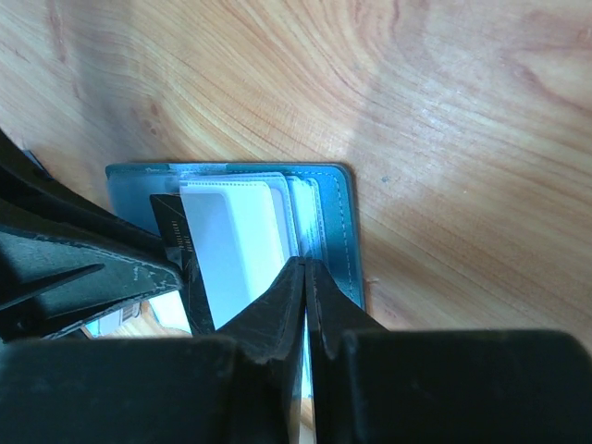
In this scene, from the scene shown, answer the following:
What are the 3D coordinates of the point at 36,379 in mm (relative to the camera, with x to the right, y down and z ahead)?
(-21, 13, 33)

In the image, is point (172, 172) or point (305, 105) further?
point (172, 172)

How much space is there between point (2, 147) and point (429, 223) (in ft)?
0.627

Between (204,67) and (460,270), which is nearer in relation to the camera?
(460,270)

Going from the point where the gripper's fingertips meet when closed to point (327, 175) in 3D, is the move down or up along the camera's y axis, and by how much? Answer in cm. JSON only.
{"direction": "up", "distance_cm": 3.3}

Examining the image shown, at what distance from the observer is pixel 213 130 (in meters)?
0.168

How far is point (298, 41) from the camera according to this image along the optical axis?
12.7 centimetres

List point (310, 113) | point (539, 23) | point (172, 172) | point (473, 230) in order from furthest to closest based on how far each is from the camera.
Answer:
point (172, 172)
point (310, 113)
point (473, 230)
point (539, 23)

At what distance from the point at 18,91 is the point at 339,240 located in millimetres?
282

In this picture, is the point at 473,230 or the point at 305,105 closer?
the point at 473,230

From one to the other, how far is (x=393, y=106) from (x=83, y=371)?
0.340 feet

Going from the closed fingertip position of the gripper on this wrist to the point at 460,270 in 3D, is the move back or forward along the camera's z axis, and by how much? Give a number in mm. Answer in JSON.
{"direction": "back", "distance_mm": 31}

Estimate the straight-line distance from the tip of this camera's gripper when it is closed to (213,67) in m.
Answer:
0.084

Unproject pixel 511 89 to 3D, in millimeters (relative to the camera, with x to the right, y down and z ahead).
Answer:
(52, -32, 93)

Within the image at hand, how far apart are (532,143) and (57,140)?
0.286 meters

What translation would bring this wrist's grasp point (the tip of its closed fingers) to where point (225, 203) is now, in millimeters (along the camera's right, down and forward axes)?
(-28, -25, 11)

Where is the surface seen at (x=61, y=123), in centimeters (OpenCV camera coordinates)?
(-15.3, -6.4, 26.2)

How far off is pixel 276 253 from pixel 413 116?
7.2 centimetres

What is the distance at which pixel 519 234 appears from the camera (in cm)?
10.4

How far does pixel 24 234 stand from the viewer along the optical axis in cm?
16.4

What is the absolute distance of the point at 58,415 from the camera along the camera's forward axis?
1.22 inches

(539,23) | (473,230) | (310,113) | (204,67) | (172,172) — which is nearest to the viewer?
(539,23)

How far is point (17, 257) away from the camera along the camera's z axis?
174 millimetres

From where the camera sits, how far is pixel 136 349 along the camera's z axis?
0.034 m

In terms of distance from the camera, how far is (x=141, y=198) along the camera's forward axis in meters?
0.204

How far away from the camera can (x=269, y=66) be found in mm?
138

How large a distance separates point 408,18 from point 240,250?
0.342ft
